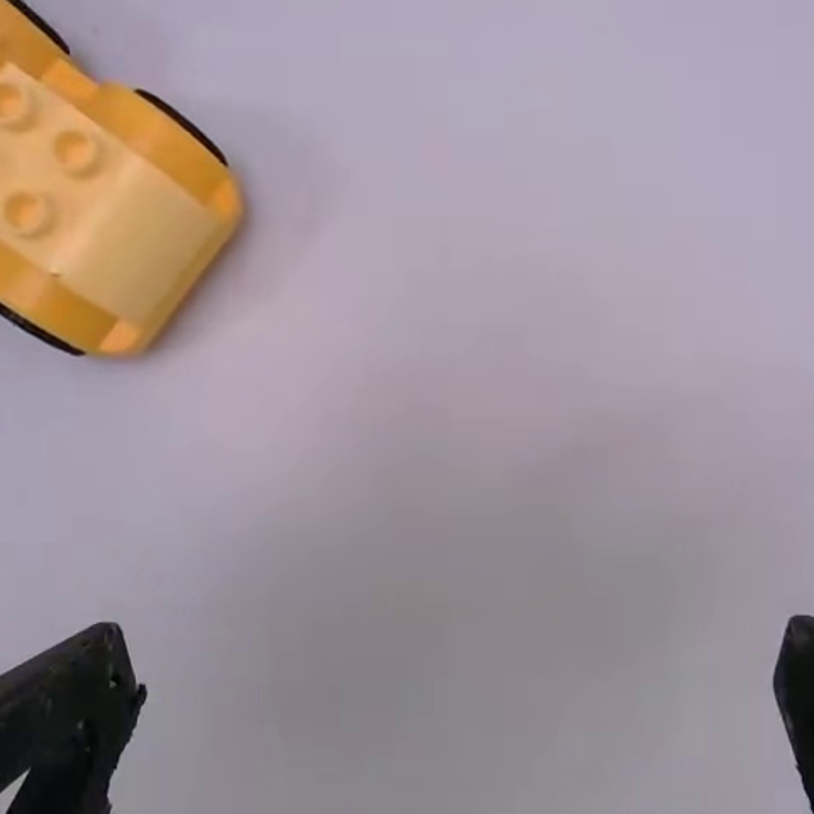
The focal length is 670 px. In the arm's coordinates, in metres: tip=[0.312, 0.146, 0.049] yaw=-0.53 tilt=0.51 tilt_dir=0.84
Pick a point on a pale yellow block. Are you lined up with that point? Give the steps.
Pale yellow block: at (26, 168)
Spot straight below the gripper: (422, 560)
Gap right in the picture ≈ -0.083 m
Gap up in the picture ≈ 0.088 m
Picture right, in the arm's axes = (cos(yaw), sin(yaw)) = (cos(-0.53), sin(-0.53)) = (0.863, -0.506)
Picture up, in the arm's axes = (-sin(yaw), cos(yaw)) = (0.506, 0.863)
Move = gap right × picture right + gap up × picture up = -0.083 × (0.863, -0.506) + 0.088 × (0.506, 0.863) = (-0.027, 0.118) m
Target = tip + move = (0.312, 0.146) + (-0.027, 0.118) = (0.285, 0.264) m
Length of the move = √((-0.027)² + 0.118²) = 0.121 m
Lined up (within 0.02 m)? 0.121 ≥ 0.02, so no
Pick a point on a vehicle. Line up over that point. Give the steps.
Vehicle: at (85, 204)
Spot straight below the gripper: (422, 560)
Gap right in the picture ≈ -0.072 m
Gap up in the picture ≈ 0.082 m
Picture right, in the arm's axes = (cos(yaw), sin(yaw)) = (cos(-0.53), sin(-0.53)) = (0.863, -0.506)
Picture up, in the arm's axes = (-sin(yaw), cos(yaw)) = (0.506, 0.863)
Move = gap right × picture right + gap up × picture up = -0.072 × (0.863, -0.506) + 0.082 × (0.506, 0.863) = (-0.021, 0.107) m
Target = tip + move = (0.312, 0.146) + (-0.021, 0.107) = (0.291, 0.253) m
Length of the move = √((-0.021)² + 0.107²) = 0.109 m
Lined up to begin with (within 0.02 m)? 0.109 ≥ 0.02, so no
